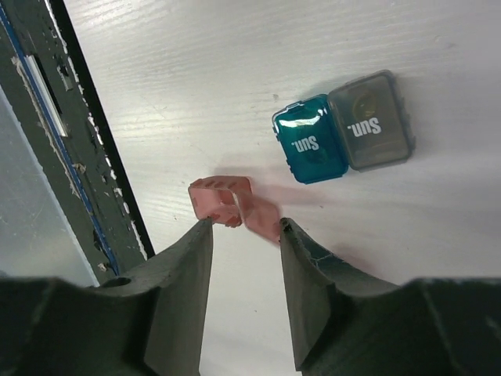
**Tell me how long the grey box is, end to end. Tell me briefly.**
The overall length of the grey box works out to 3.8 cm.

**Give me the depth of the grey box. Tell me briefly.**
The camera is separated from the grey box by 12.6 cm.

